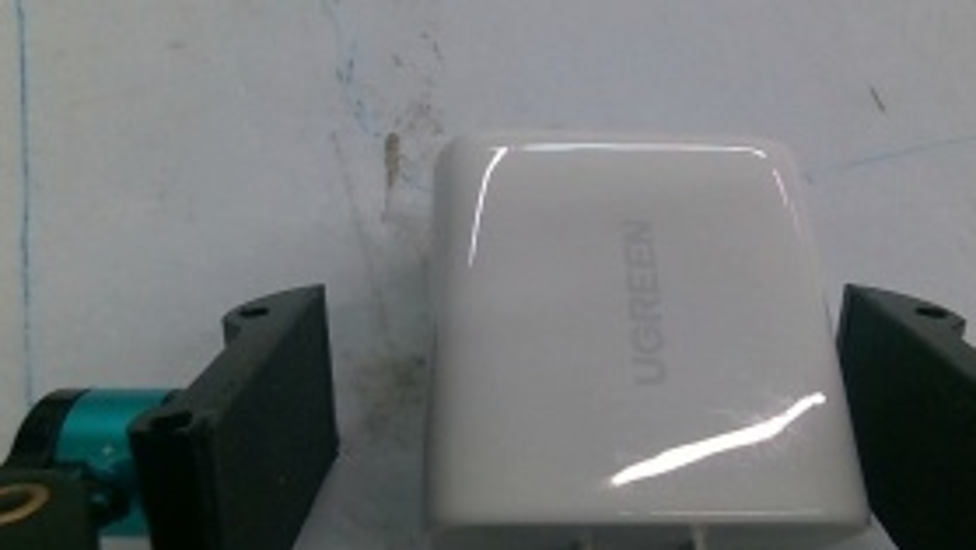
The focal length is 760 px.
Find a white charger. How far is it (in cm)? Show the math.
Location: (641, 432)
Edge pixels: (432, 415), (848, 415)
Apparent size = 848 - 432 = 416 px
True size ≈ 4.0 cm
Distance from the camera = focal length * true size / apparent size = 760 * 4.0 / 416 = 7.3 cm
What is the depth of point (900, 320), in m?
0.081
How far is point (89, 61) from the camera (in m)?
0.129
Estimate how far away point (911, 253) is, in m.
0.120
